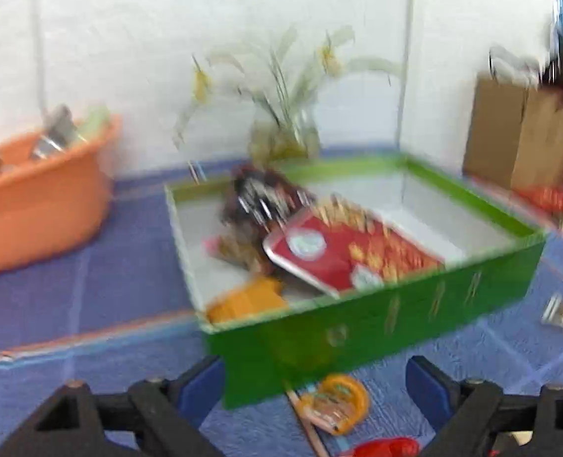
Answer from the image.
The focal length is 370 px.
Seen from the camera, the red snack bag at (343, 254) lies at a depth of 28 cm.
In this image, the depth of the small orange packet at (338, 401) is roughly 20 cm.
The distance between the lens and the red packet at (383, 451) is 16 cm.
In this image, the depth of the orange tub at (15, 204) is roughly 31 cm.
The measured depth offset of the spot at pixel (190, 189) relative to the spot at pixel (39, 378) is 13 cm.
